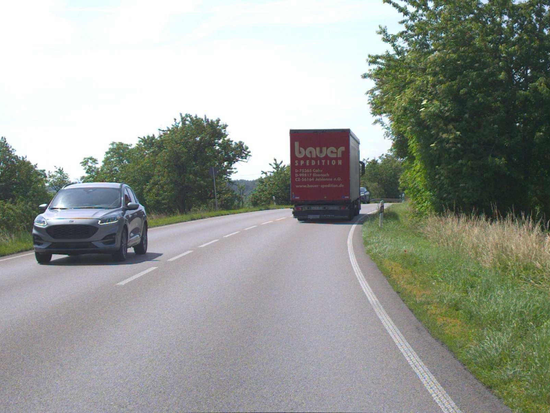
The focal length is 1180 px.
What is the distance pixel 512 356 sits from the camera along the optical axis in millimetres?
10096

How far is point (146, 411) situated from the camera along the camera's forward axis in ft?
26.1

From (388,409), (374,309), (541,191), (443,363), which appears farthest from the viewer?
(541,191)

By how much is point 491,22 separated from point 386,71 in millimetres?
6725

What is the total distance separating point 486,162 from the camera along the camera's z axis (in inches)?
1320

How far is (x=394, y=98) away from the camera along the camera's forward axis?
39259 mm

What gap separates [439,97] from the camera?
116 ft

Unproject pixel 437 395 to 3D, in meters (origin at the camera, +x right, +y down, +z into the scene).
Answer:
(1.19, 1.37, 8.63)

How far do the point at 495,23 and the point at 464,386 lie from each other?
29053 mm

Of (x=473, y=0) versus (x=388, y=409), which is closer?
(x=388, y=409)

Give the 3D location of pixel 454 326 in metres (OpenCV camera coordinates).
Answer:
(1.94, 1.29, 12.78)

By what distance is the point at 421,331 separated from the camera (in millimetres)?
12445

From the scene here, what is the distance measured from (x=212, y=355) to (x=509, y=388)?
3.00m

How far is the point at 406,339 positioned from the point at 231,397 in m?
3.66

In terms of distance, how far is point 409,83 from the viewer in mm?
38324

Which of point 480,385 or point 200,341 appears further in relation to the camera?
point 200,341

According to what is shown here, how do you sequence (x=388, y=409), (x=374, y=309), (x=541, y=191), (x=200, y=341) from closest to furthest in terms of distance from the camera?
1. (x=388, y=409)
2. (x=200, y=341)
3. (x=374, y=309)
4. (x=541, y=191)

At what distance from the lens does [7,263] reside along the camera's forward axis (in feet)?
78.2

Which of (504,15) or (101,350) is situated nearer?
(101,350)

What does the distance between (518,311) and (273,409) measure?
574cm

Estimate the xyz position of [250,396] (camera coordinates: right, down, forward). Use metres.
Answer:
(-0.18, 1.38, 8.62)

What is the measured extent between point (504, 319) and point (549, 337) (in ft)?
8.00

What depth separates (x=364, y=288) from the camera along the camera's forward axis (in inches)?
695
